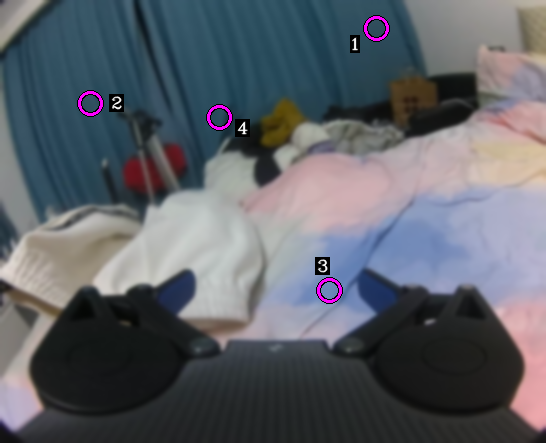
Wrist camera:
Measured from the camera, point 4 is 1.41 metres away.
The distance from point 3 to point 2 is 1.88 metres.
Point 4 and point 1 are 1.15 metres apart.
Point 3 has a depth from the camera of 0.28 metres.
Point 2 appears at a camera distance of 1.27 metres.
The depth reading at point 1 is 1.19 metres.
